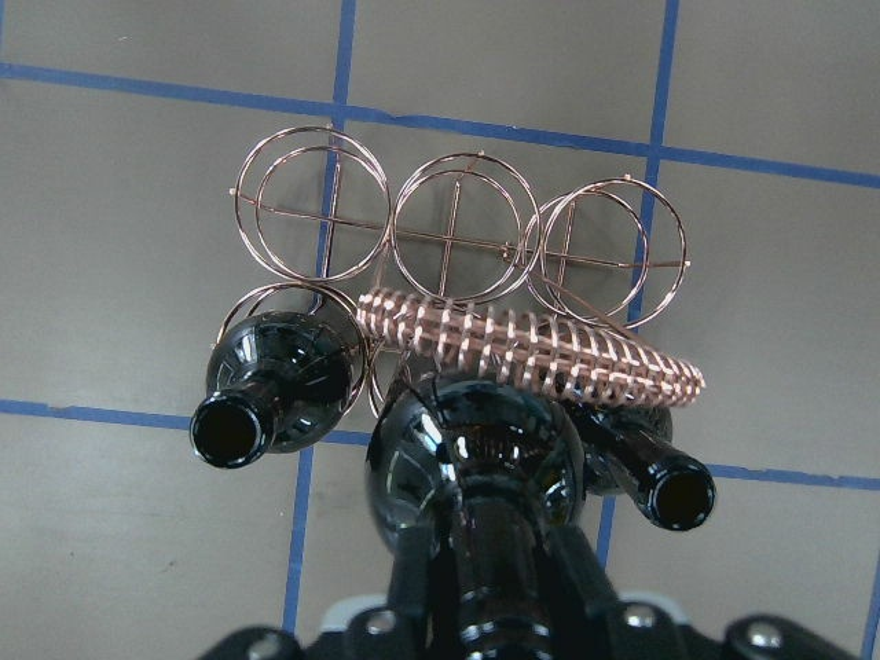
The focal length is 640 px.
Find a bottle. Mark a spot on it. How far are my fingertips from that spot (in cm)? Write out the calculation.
Where the fingertips would meet: pixel (491, 564), depth ≈ 16.0 cm
Bottle: pixel (279, 367), depth ≈ 28.4 cm
Ahead = object depth − fingertip depth = 28.4 − 16.0 = 12.4 cm
Right of the fingertips ≈ -8.6 cm
Down from the fingertips ≈ -4.1 cm
Distance = √(ahead² + right² + down²) = √(12.4² + (-8.6)² + (-4.1)²) = 15.6 cm
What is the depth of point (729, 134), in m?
0.48
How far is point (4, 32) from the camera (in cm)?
43.7
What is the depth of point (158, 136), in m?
0.45
